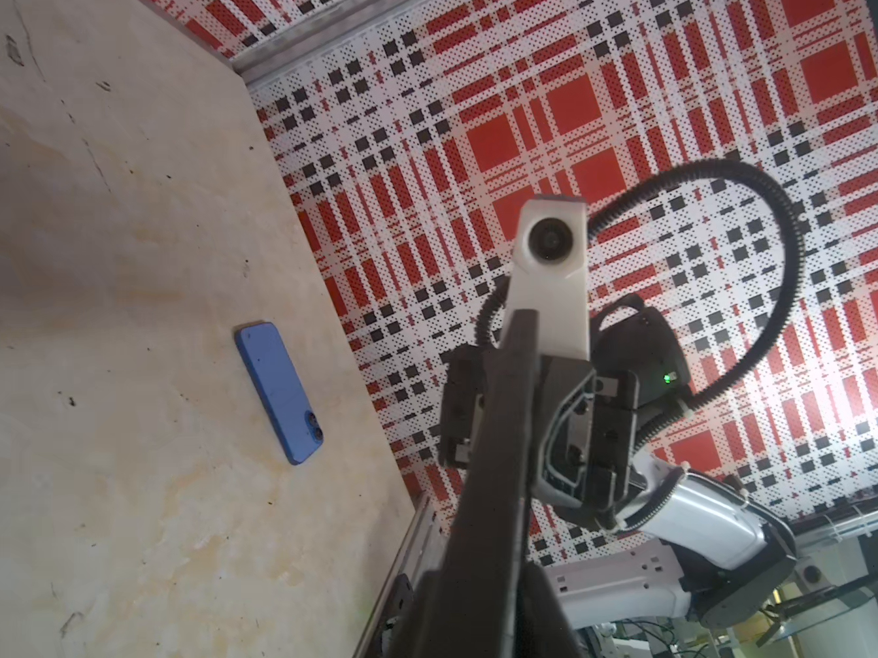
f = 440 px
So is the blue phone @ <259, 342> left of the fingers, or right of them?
Left

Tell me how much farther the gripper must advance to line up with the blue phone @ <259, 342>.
0.362m

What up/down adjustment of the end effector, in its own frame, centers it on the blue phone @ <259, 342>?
Down by 0.126m

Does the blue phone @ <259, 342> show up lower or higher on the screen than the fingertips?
Higher

